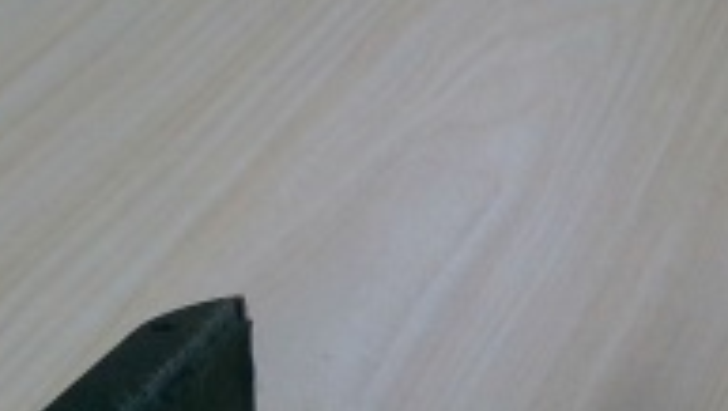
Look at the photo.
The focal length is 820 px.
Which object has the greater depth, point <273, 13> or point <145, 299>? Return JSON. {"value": "point <273, 13>"}
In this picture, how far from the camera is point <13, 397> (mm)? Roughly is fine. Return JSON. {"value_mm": 195}
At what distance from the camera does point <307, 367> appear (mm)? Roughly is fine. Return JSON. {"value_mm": 188}
